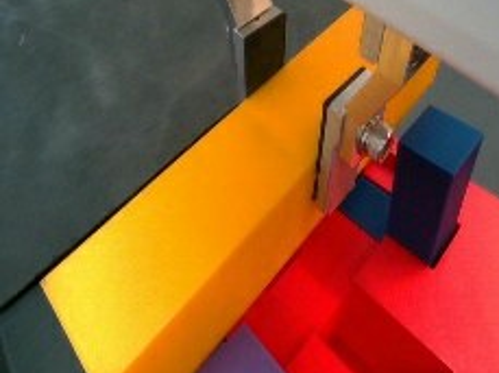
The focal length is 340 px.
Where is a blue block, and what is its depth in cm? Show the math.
Location: (436, 158)
Endpoints: (394, 176), (464, 195)
Size in pixels = √((464 - 394)² + (195 - 176)²) = 73 px
Actual size ≈ 3.7 cm
Depth = focal length × actual size / size in pixels = 340 × 3.7 / 73 = 17.2 cm
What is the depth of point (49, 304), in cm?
28.9
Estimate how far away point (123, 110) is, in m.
0.336
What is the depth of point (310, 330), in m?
0.198
